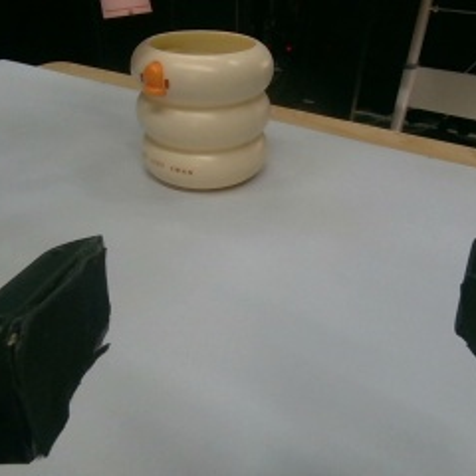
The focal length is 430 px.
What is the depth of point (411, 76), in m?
1.558
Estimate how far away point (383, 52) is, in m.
1.635
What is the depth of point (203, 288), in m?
0.244
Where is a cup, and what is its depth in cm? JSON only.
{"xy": [203, 70], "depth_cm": 27.6}
